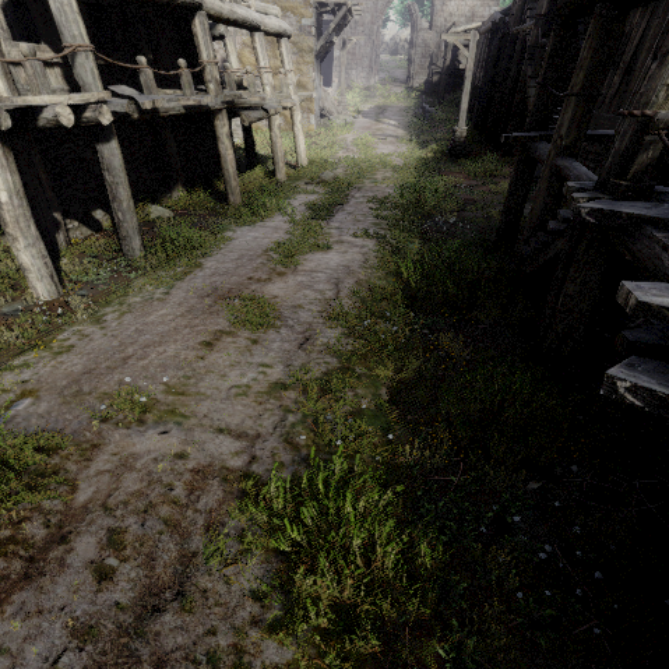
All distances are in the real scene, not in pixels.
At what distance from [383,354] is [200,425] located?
2437 millimetres

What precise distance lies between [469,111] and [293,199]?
25.3m

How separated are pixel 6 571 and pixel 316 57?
29.9 meters

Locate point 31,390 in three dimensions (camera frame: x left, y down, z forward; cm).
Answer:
(335, 63, 491)

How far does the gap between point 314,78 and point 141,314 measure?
2448cm

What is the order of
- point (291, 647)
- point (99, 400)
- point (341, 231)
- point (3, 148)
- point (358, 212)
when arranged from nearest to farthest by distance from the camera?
point (291, 647), point (99, 400), point (3, 148), point (341, 231), point (358, 212)

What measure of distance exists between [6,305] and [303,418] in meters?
5.77

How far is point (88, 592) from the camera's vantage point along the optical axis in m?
2.92

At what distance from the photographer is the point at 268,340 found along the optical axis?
19.7 feet

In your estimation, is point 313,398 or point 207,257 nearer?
point 313,398

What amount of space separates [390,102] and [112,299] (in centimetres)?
3685

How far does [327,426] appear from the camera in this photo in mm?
4441

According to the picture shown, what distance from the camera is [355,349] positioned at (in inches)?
231

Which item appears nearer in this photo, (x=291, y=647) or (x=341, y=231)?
(x=291, y=647)

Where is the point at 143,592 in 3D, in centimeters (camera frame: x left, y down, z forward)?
(128, 173, 291)

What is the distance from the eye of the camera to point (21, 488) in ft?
12.0

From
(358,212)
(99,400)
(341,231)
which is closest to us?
(99,400)

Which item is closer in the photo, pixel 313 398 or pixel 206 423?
pixel 206 423

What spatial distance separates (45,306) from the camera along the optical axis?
7001 millimetres

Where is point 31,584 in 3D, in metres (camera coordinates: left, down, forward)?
(2.07, 1.71, 2.97)

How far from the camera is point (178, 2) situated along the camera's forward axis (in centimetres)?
1051

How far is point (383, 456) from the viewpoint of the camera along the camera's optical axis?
416 centimetres

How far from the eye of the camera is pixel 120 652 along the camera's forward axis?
8.47ft
